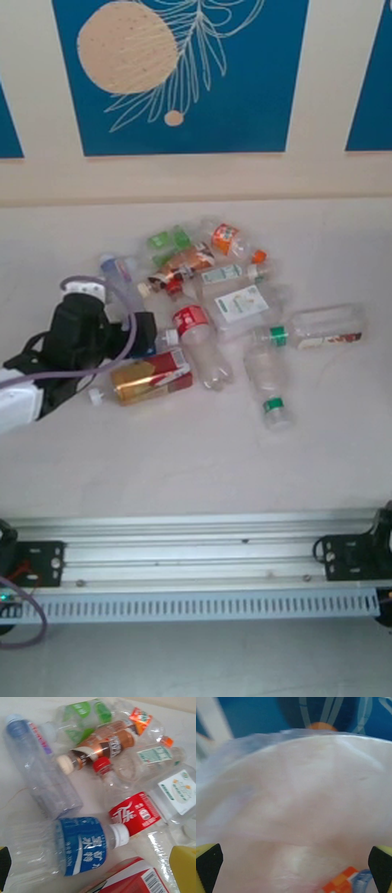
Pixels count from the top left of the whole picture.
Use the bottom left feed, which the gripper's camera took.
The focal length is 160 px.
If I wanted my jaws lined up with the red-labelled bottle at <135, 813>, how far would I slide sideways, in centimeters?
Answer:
6.2 cm right
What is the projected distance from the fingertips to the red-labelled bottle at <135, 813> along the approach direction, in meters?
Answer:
around 0.111 m
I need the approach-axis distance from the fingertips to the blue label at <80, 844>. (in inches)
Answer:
around 2.3 in
